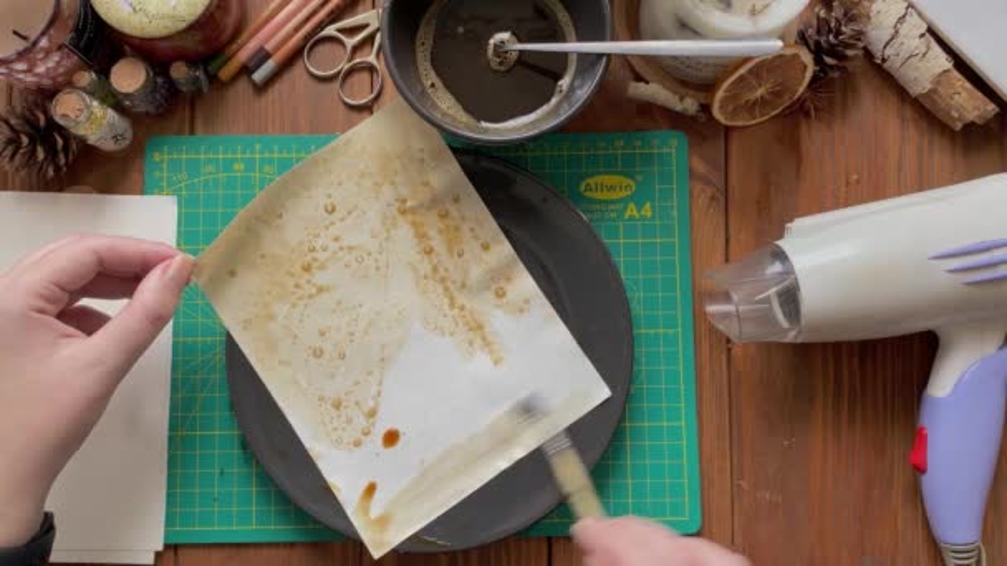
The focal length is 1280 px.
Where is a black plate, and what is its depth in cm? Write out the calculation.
Position in the image: (572, 300)
Endpoints: (317, 518), (608, 254)
Size in the image = √((608 - 317)² + (518 - 254)²) = 393 px
Actual size ≈ 21.0 cm
Distance from the camera = focal length · actual size / size in the image = 1280 · 21.0 / 393 = 68.4 cm
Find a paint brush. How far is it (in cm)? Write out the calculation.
Position in the image: (565, 464)
Endpoints: (527, 398), (595, 515)
Size in the image = √((595 - 527)² + (515 - 398)²) = 135 px
Actual size ≈ 7.1 cm
Distance from the camera = focal length · actual size / size in the image = 1280 · 7.1 / 135 = 67.3 cm
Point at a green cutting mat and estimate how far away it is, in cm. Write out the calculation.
Position in the image: (562, 163)
Endpoints: (174, 356), (691, 302)
Size in the image = √((691 - 174)² + (356 - 302)²) = 520 px
Actual size ≈ 28.5 cm
Distance from the camera = focal length · actual size / size in the image = 1280 · 28.5 / 520 = 70.2 cm
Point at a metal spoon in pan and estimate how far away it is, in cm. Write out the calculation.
Position in the image: (510, 48)
Endpoints: (487, 48), (782, 45)
Size in the image = √((782 - 487)² + (48 - 45)²) = 295 px
Actual size ≈ 15.2 cm
Distance from the camera = focal length · actual size / size in the image = 1280 · 15.2 / 295 = 66.0 cm
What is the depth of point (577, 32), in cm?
66.6
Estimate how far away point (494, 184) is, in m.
0.69
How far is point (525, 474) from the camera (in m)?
0.68
